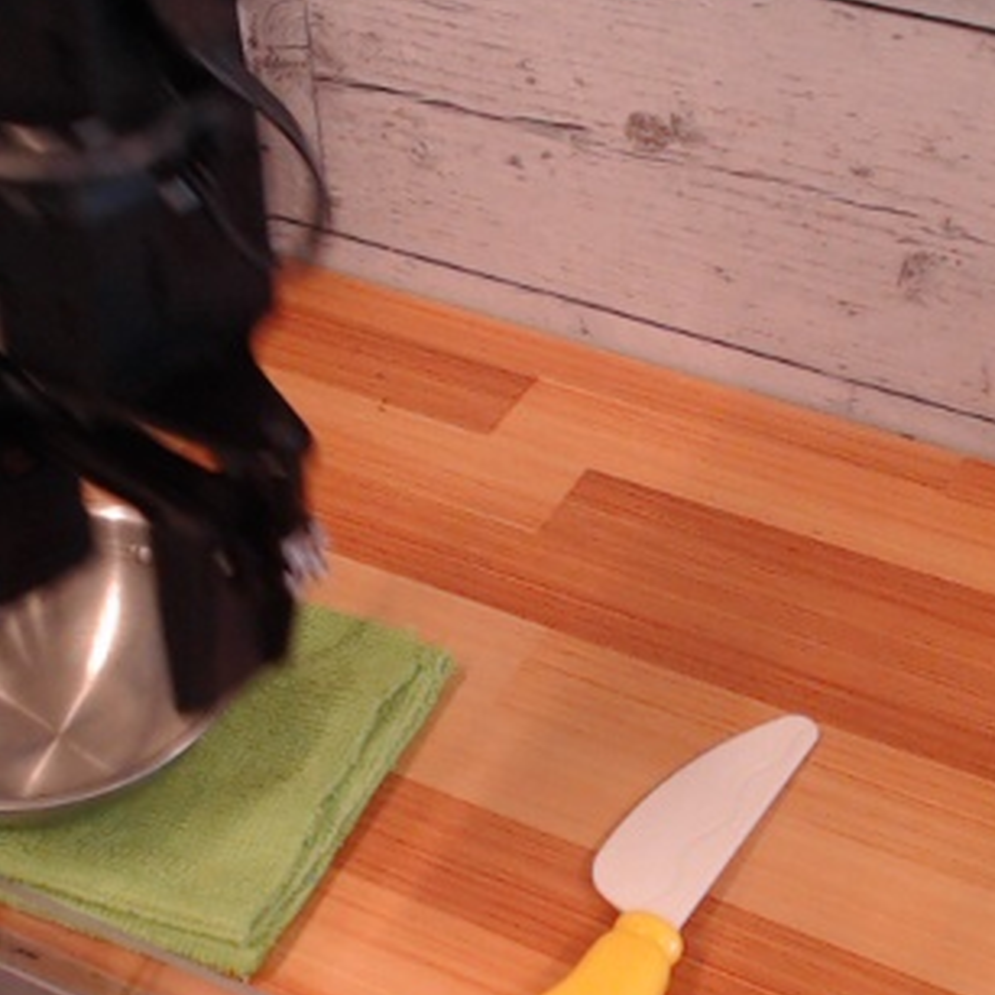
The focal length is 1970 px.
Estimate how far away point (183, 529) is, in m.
0.35
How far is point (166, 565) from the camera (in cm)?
35.5
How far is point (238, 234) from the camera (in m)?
0.36
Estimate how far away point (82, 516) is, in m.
0.41
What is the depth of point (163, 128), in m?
0.33
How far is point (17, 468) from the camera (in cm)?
39.9
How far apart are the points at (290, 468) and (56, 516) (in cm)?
8.7
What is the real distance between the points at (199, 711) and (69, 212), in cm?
10.0
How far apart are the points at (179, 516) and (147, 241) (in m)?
0.05
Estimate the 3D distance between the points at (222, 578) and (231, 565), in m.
0.003
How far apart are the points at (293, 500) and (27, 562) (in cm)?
8.7
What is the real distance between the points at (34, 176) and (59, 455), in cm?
7.2
